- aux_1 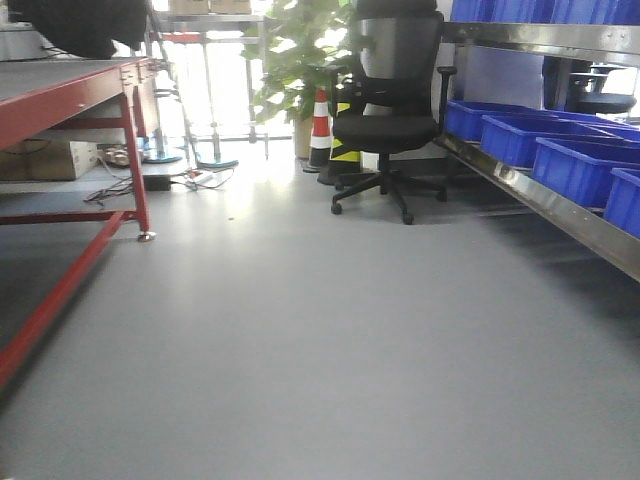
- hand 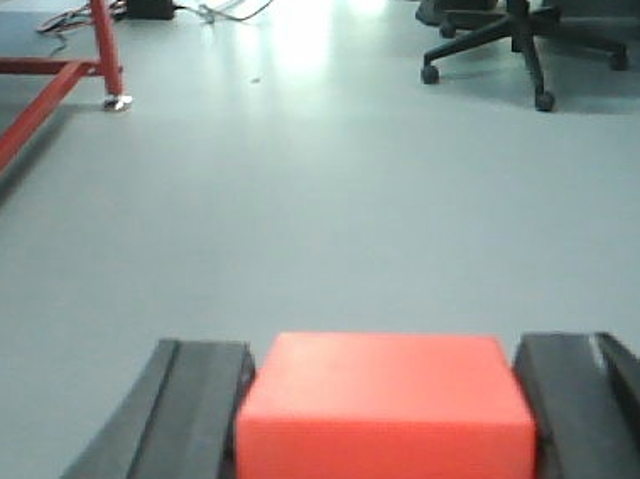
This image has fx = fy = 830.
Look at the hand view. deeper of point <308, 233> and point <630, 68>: point <630, 68>
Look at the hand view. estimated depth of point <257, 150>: 2.22 metres
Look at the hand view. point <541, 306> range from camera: 1.66 metres
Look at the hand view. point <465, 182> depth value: 2.04 metres
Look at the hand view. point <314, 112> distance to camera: 2.39 metres
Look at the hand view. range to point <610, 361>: 0.10 metres
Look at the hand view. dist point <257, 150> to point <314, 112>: 0.26 metres
